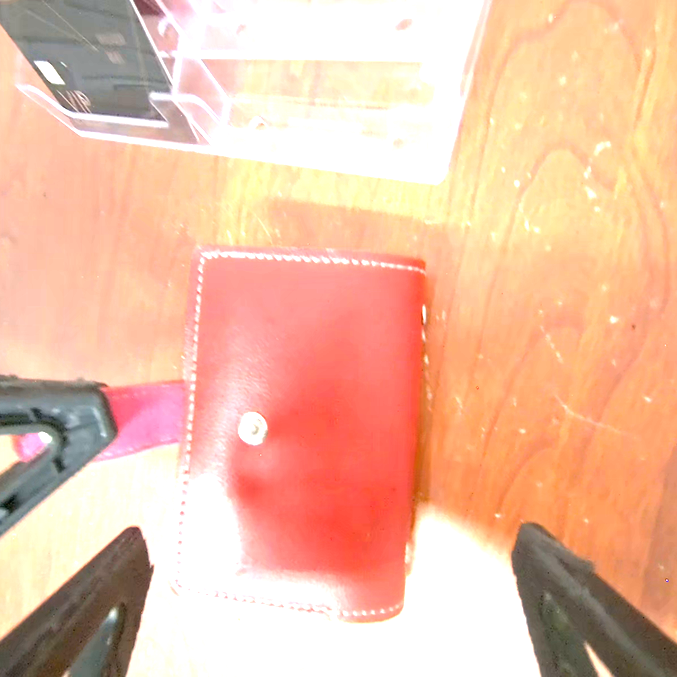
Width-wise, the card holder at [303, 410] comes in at 7.3 cm.
